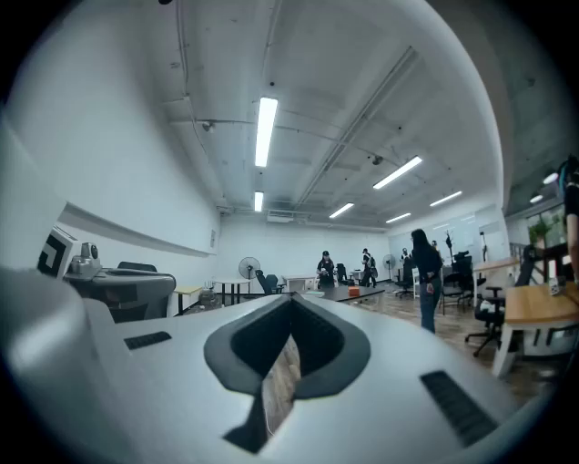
<question>Depth reading at pixel (225, 269)?
a. 2.40 m b. 4.47 m</question>
<answer>b. 4.47 m</answer>
<question>Tell me the distance from the viewpoint to pixel (281, 148).
a. 2.45 m b. 4.40 m</question>
<answer>a. 2.45 m</answer>
<question>Is pixel (248, 255) nearer than 9.8 m to the camera or not?
a. Yes b. No</question>
<answer>a. Yes</answer>
<question>What's the difference between how far pixel (213, 215) is and how far pixel (197, 268) is from the camera?
a. 1.87 m b. 0.85 m</question>
<answer>b. 0.85 m</answer>
<question>Find the distance between pixel (330, 283) and the camera.
a. 1.51 m b. 3.14 m</question>
<answer>b. 3.14 m</answer>
<question>What depth would a depth sensor at the camera report for pixel (194, 272)?
a. 2.93 m b. 1.90 m</question>
<answer>a. 2.93 m</answer>
